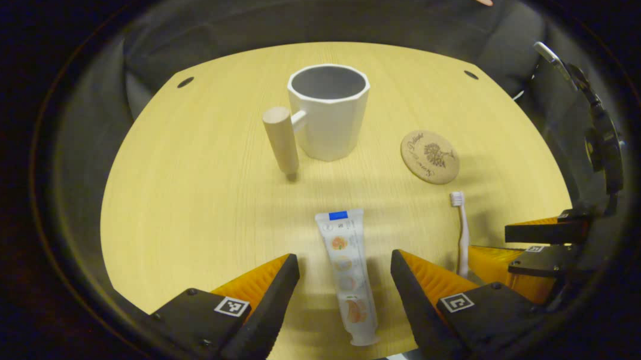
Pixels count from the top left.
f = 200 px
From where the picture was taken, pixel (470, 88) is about thirteen inches away.
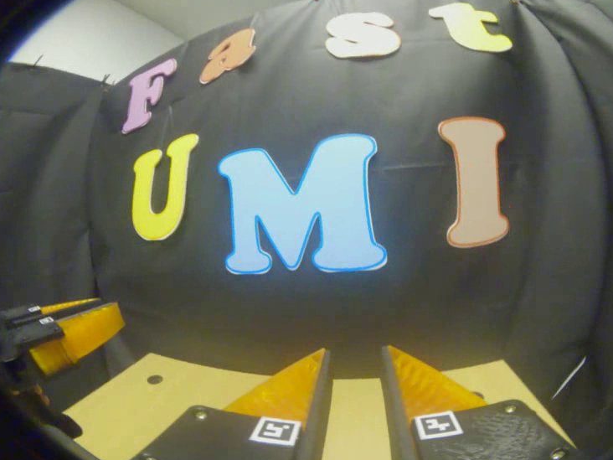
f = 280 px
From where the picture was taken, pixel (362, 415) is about seventeen inches away.
